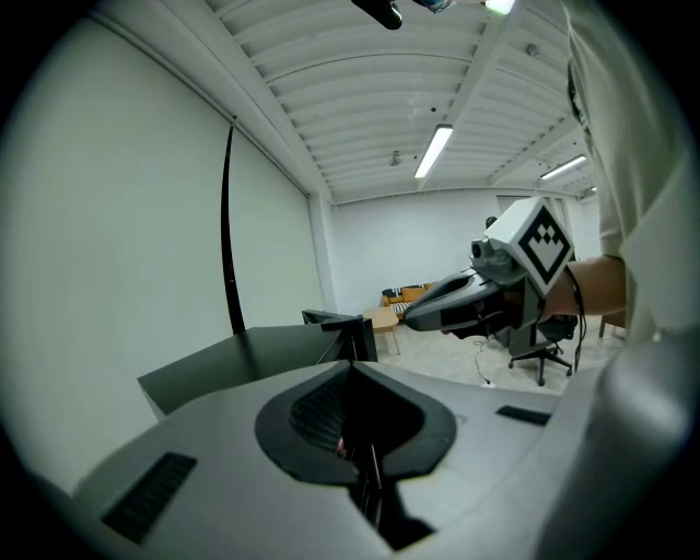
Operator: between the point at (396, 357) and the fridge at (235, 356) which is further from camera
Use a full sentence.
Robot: Depth comparison of the point at (396, 357) and the fridge at (235, 356): the farther is the point at (396, 357).
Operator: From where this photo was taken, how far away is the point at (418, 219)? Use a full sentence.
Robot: The camera sees the point at (418, 219) at a depth of 3.52 m.
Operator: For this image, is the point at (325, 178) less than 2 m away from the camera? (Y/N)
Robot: N
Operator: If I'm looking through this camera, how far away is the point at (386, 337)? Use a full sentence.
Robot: Relative to the camera, the point at (386, 337) sits at a depth of 2.77 m.
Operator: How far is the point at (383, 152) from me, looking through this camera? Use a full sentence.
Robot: The point at (383, 152) has a depth from the camera of 2.26 m.
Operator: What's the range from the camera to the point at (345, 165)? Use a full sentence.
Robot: The point at (345, 165) appears at a camera distance of 2.52 m.
